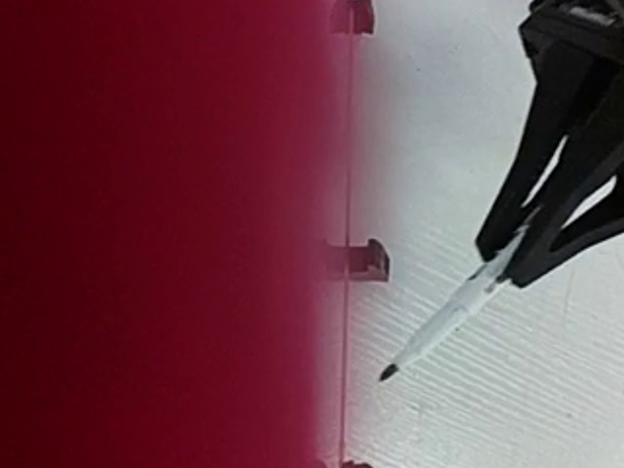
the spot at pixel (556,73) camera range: 22 centimeters
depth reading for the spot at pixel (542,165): 22 centimeters
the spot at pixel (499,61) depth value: 44 centimeters
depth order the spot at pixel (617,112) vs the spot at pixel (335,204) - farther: the spot at pixel (335,204)
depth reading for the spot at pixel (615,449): 36 centimeters
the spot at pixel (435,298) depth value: 35 centimeters
